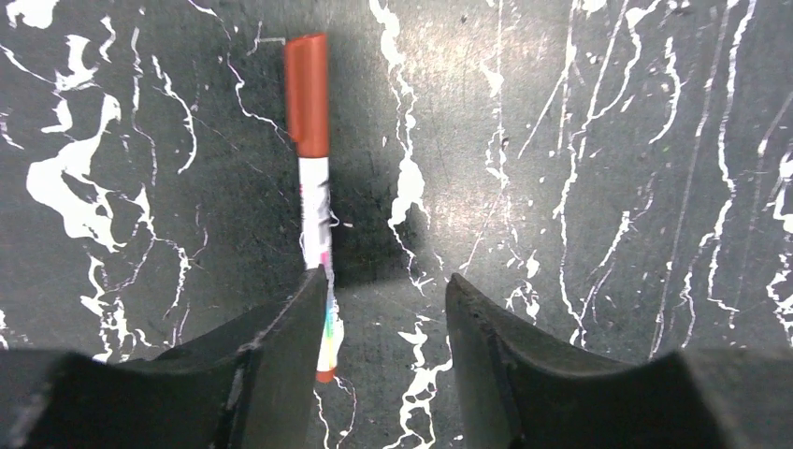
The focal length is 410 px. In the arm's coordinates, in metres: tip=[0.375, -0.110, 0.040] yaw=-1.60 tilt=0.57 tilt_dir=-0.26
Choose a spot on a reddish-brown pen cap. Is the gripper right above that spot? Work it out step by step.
Reddish-brown pen cap: at (307, 49)
Spot straight below the gripper: (377, 255)
Gap right in the picture ≈ -0.022 m
Gap up in the picture ≈ 0.078 m
Picture right, in the arm's axes = (cos(yaw), sin(yaw)) = (cos(-1.60), sin(-1.60)) = (-0.029, -1.000)
Picture up, in the arm's axes = (-sin(yaw), cos(yaw)) = (1.000, -0.029)
Move = gap right × picture right + gap up × picture up = -0.022 × (-0.029, -1.000) + 0.078 × (1.000, -0.029) = (0.079, 0.020) m
Target = tip + move = (0.375, -0.110) + (0.079, 0.020) = (0.454, -0.090) m
Length of the move = √(0.079² + 0.020²) = 0.081 m
Lined up (within 0.02 m)? 0.081 ≥ 0.02, so no
